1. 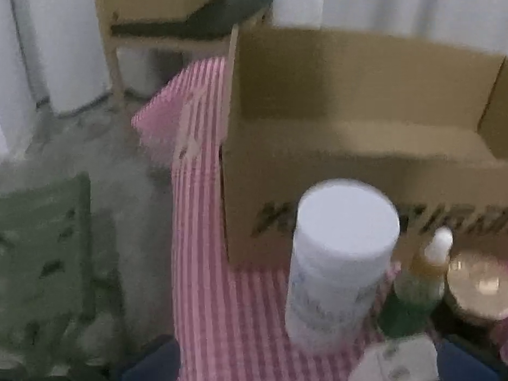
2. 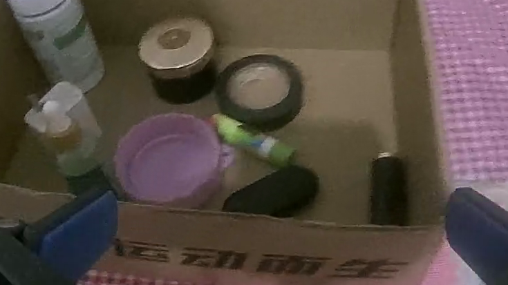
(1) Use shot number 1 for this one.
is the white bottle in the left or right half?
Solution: Right.
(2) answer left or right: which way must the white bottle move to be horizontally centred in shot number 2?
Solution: Right.
